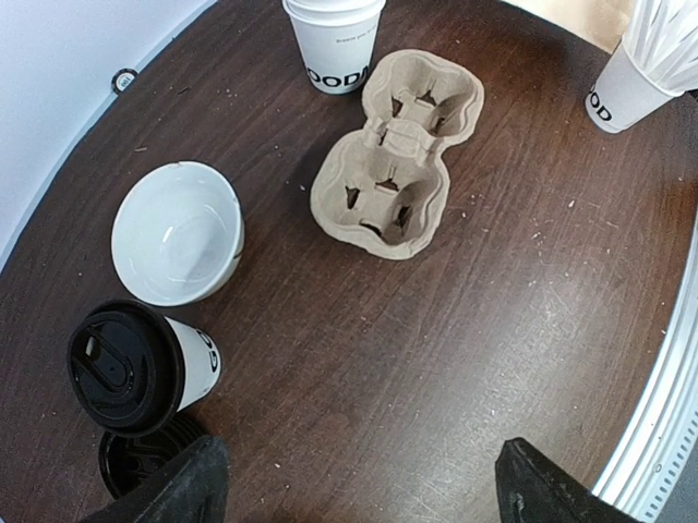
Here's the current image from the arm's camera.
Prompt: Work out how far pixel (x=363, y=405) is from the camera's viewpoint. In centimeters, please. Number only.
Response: 30

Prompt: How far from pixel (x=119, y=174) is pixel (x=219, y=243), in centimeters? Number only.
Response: 17

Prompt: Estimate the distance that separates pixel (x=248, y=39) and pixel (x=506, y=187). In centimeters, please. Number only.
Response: 34

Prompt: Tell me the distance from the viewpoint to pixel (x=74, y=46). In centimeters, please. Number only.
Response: 28

